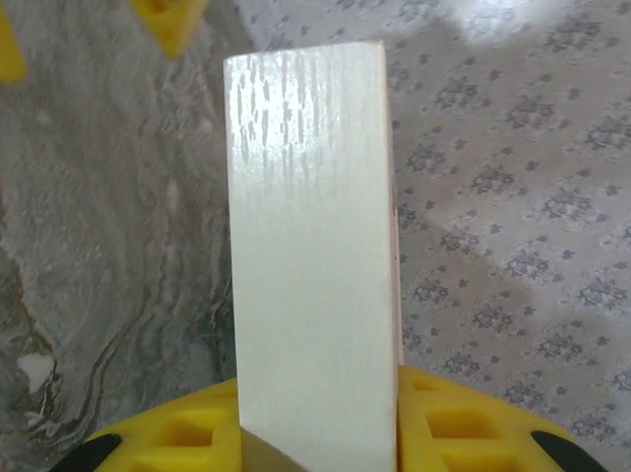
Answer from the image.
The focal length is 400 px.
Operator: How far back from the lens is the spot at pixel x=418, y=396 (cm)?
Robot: 7.5 centimeters
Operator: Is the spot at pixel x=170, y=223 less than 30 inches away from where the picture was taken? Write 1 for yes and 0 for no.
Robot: 1
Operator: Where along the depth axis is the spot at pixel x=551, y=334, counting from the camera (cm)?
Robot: 50.8 centimeters
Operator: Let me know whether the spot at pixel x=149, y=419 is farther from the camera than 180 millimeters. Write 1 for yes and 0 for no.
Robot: 0
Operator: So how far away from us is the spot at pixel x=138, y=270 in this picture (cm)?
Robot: 31.7 centimeters
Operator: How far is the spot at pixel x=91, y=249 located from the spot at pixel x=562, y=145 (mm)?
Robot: 489 millimeters
